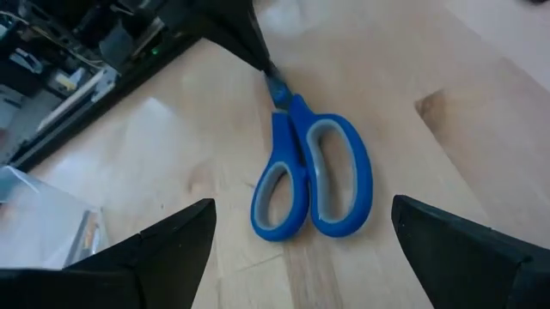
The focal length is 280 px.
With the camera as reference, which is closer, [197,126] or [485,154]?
[485,154]

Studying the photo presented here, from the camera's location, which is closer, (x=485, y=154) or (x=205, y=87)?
(x=485, y=154)

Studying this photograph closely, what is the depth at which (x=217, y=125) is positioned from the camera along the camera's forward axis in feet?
0.819

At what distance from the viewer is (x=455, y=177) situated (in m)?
0.124

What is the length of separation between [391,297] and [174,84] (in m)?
0.329

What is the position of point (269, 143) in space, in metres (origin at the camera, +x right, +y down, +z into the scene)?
(-0.006, -0.011, 0.201)

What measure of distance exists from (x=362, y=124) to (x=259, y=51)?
4.58 inches

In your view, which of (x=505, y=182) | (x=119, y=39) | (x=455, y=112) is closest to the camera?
(x=505, y=182)

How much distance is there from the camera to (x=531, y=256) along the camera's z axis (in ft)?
0.196

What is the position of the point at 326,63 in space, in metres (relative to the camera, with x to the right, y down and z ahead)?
(0.037, -0.072, 0.209)

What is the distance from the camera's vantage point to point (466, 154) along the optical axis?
0.412 feet

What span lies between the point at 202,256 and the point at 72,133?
1.651 feet

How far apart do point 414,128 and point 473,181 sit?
0.128ft

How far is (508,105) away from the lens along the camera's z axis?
126 millimetres

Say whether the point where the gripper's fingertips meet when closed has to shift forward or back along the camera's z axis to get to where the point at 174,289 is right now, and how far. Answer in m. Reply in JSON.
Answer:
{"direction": "back", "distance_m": 0.035}

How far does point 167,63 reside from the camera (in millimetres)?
396

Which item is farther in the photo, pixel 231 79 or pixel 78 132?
pixel 78 132

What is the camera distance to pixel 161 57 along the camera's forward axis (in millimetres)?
388

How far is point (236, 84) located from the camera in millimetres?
267

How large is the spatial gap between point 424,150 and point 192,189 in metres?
0.170

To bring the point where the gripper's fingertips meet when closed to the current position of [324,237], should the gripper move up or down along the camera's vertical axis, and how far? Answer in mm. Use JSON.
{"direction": "down", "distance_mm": 22}

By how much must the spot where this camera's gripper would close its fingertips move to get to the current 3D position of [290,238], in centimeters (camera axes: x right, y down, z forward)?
(-0.3, 2.5, 4.6)

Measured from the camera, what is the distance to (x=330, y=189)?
156 millimetres

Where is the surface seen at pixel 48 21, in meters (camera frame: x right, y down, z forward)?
(-0.261, -0.156, 0.314)

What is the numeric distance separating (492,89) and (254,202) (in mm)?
138

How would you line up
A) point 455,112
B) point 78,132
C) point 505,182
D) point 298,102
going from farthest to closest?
point 78,132 → point 298,102 → point 455,112 → point 505,182

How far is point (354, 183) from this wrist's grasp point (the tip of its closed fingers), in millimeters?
41
